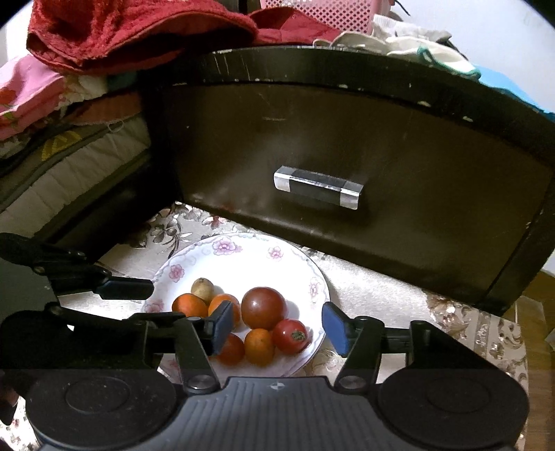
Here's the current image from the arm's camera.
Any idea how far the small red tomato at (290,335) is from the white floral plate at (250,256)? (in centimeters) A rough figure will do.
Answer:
12
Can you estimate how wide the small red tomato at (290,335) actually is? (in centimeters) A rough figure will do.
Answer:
3
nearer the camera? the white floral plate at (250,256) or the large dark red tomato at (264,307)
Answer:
large dark red tomato
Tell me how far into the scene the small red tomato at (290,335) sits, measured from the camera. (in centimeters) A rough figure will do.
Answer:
20
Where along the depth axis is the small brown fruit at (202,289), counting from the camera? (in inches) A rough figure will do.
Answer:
10
